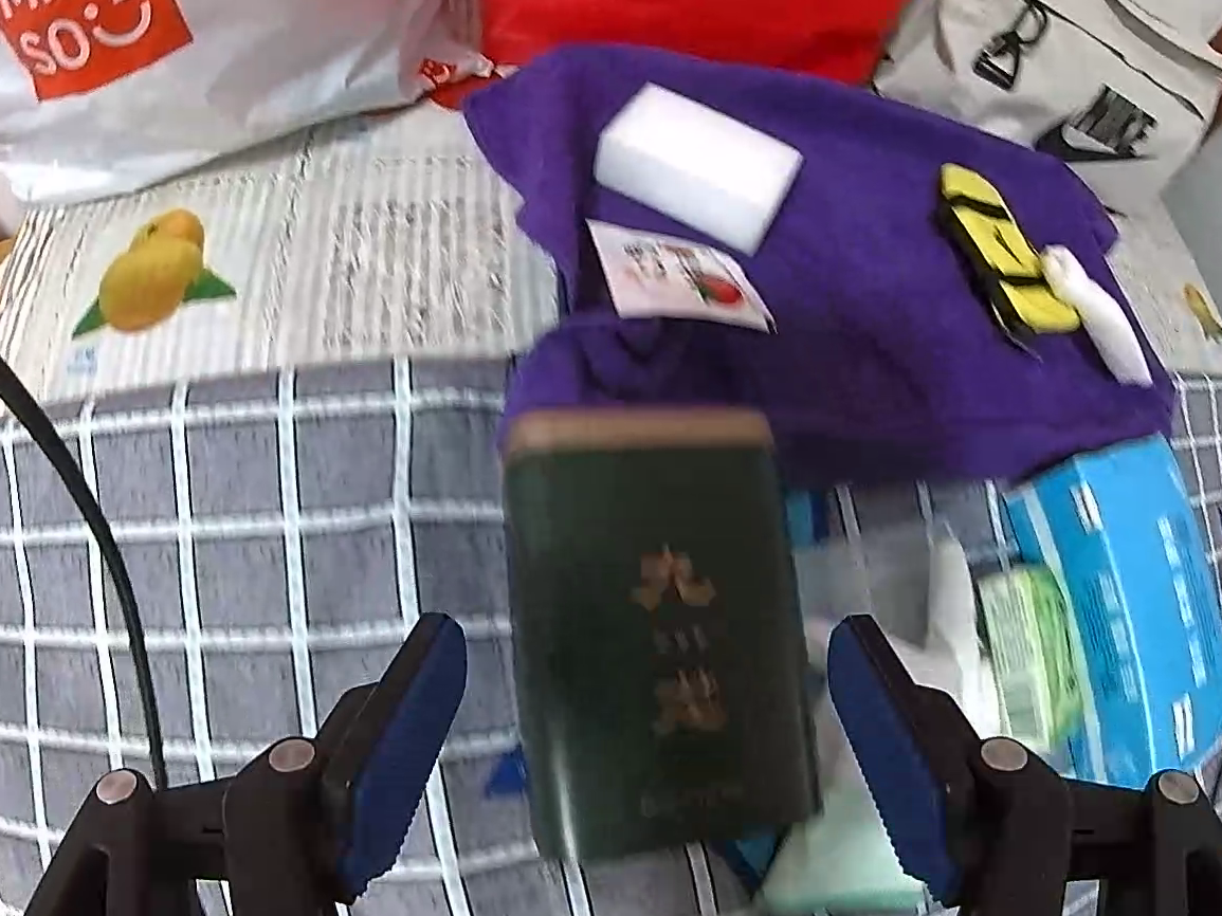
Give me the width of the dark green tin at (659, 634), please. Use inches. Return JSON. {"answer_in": 3}
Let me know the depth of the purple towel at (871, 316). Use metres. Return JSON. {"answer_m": 0.29}
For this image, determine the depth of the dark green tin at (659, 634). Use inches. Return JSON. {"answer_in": 6}
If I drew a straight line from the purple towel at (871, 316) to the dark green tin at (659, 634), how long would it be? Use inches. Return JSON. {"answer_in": 8}
